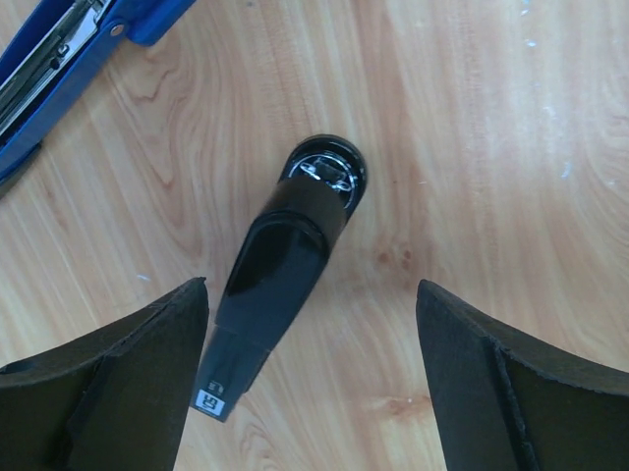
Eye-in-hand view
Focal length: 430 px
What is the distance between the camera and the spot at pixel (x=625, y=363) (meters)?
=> 0.202
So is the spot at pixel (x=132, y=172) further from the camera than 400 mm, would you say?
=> nope
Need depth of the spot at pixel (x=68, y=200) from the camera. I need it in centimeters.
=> 22.0
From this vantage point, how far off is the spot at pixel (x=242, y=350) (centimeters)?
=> 15.8
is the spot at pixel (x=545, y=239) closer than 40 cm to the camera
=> yep
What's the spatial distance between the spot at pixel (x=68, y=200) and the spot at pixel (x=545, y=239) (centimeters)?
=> 23.3
